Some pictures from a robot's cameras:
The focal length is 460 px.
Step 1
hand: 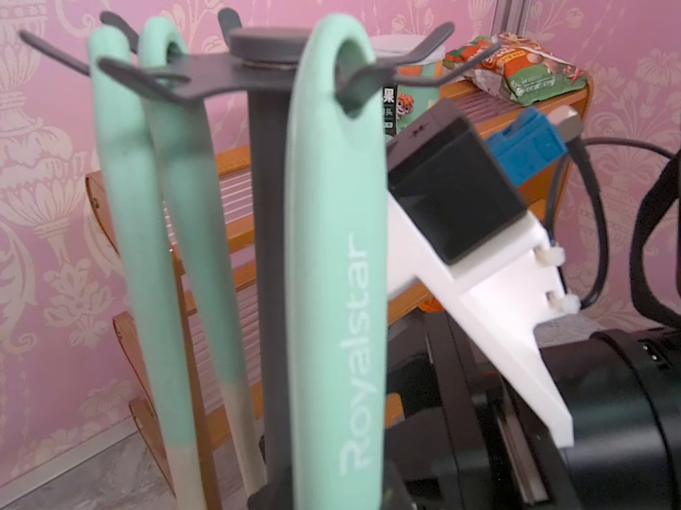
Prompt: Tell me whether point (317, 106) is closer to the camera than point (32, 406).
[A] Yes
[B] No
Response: A

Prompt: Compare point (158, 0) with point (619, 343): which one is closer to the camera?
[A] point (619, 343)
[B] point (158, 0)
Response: A

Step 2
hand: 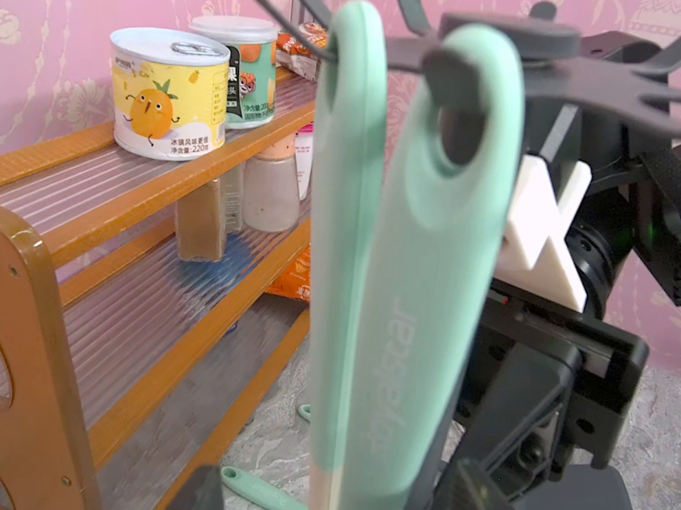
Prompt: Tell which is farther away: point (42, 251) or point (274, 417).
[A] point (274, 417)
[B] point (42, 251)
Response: A

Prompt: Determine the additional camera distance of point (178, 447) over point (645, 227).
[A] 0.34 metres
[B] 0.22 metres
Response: B

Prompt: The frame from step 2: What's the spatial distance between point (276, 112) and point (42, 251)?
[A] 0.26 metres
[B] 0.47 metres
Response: A

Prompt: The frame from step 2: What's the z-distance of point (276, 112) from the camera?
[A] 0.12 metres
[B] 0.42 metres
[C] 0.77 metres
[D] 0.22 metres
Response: B

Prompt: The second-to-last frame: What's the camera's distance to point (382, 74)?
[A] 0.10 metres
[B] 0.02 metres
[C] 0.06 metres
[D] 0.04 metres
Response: C

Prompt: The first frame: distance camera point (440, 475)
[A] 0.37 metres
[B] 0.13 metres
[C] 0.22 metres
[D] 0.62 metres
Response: B

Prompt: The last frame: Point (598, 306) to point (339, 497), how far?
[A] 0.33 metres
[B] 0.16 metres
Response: B

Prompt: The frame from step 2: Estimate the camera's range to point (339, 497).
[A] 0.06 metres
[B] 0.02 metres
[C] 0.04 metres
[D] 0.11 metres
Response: D

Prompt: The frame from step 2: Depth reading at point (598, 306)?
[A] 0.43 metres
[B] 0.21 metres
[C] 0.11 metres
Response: B

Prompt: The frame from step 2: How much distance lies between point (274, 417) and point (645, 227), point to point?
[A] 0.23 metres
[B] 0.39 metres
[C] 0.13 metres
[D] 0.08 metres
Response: B

